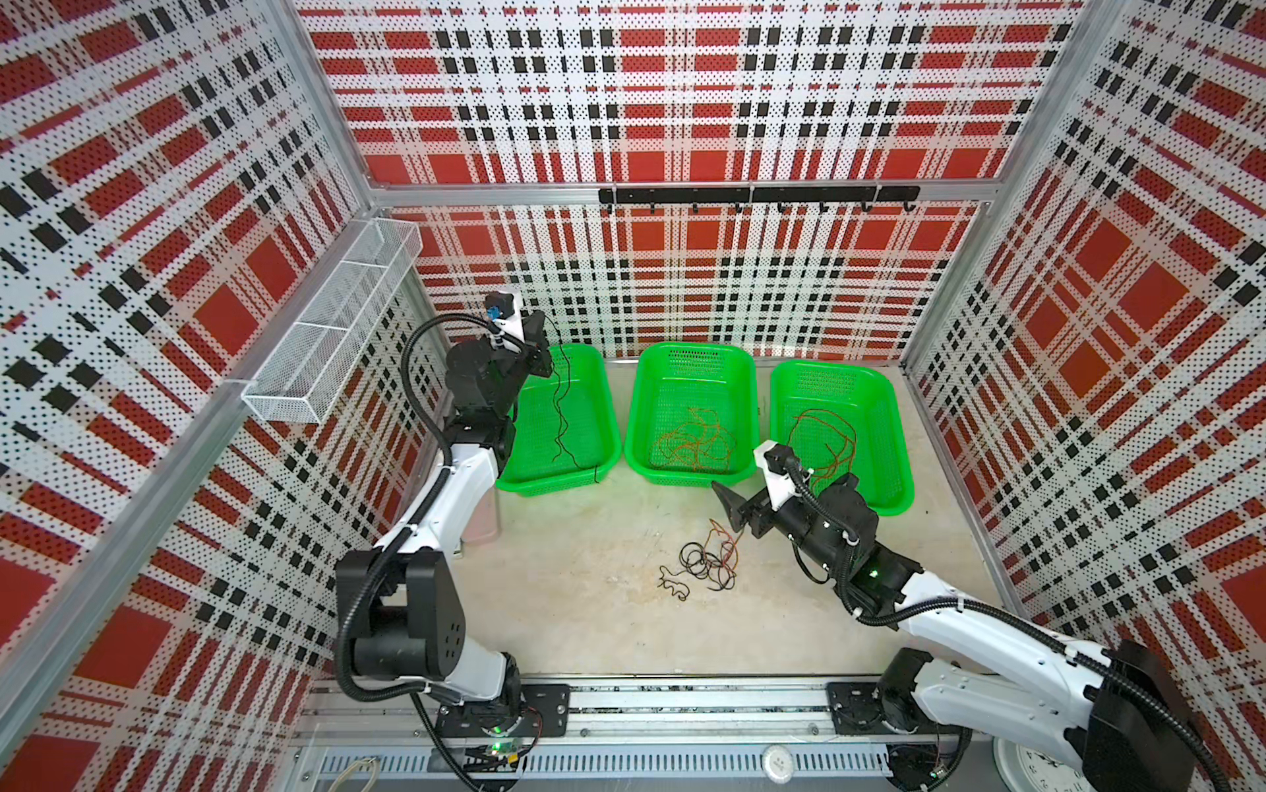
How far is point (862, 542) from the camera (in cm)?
55.6
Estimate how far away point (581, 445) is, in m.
1.063
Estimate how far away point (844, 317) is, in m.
1.190
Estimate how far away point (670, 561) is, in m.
0.906
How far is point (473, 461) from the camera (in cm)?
57.8
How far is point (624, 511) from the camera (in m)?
0.967
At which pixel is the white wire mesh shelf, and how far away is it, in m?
(346, 307), 0.798 m
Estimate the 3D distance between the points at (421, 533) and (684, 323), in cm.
86.6
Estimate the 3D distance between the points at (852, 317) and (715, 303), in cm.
34.2
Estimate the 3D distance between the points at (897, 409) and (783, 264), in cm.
39.6
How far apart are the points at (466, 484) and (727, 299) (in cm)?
79.4
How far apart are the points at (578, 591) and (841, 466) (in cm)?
59.6
